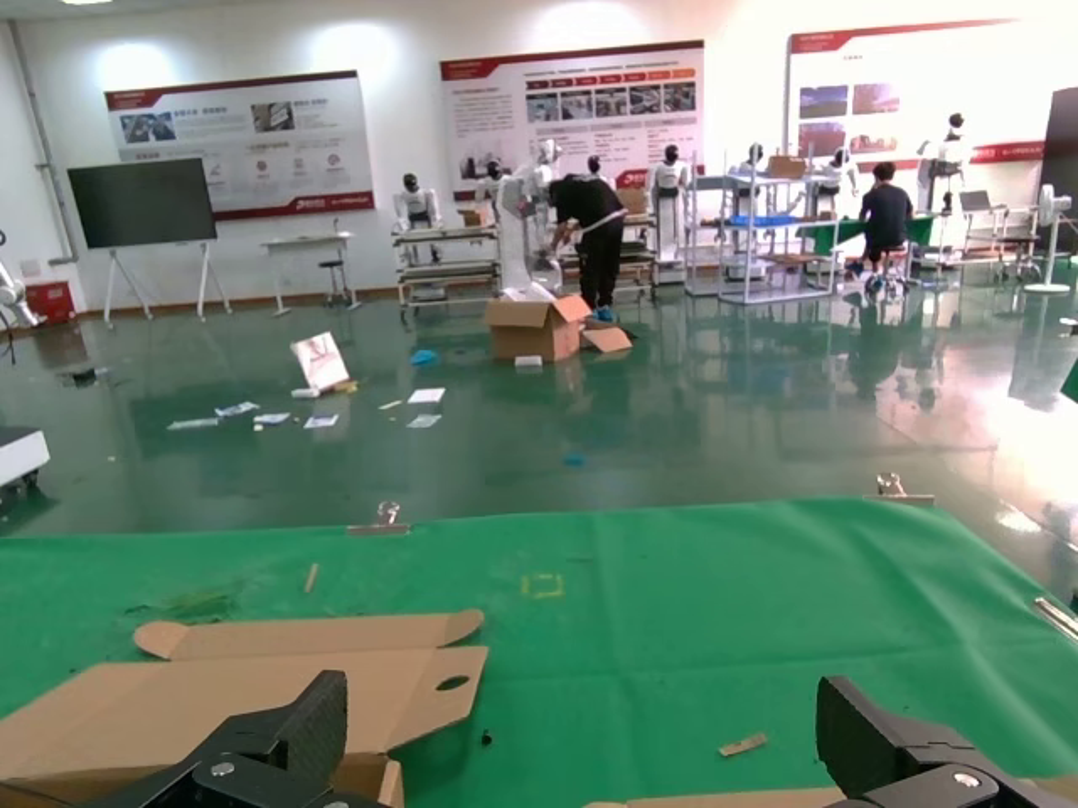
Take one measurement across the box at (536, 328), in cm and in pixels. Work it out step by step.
True size ≈ 63.4 cm
Edges: (491, 331), (579, 327)
Size in pixels = √((579 − 491)² + (331 − 327)²) = 88 px
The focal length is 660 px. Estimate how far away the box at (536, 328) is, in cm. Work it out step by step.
Distance from the camera = focal length × true size ÷ size in pixels = 660 × 63.4 ÷ 88 = 475.5 cm
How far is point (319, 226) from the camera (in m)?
6.343
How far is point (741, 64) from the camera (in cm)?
579.8
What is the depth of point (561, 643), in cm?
54.8
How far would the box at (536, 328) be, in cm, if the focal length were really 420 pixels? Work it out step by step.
Distance from the camera = focal length × true size ÷ size in pixels = 420 × 63.4 ÷ 88 = 302.6 cm
